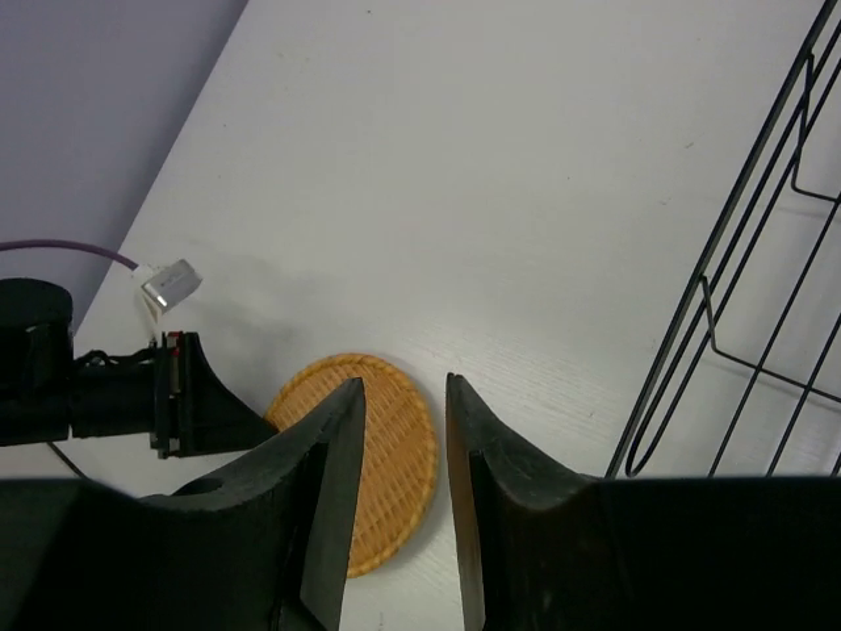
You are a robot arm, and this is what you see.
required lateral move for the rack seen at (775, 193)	right
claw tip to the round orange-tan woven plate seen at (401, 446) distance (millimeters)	264
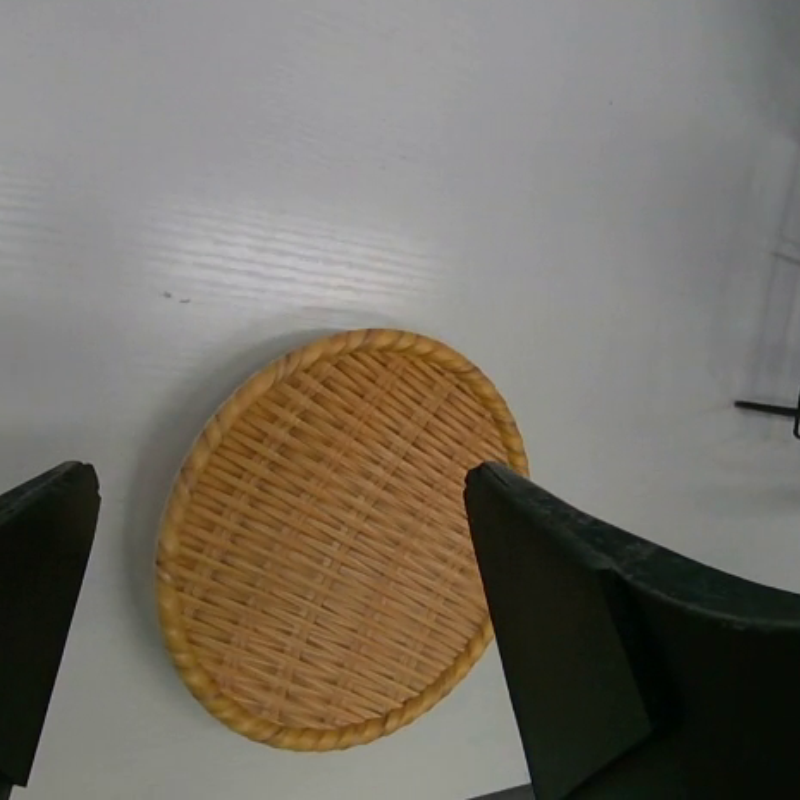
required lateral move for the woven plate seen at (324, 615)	right
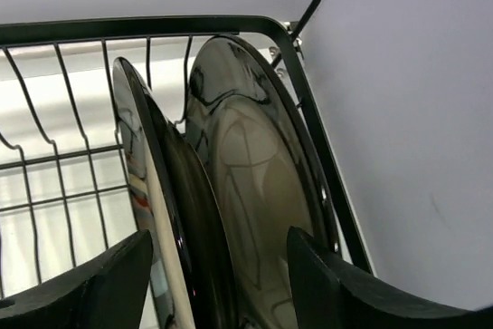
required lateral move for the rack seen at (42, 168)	left
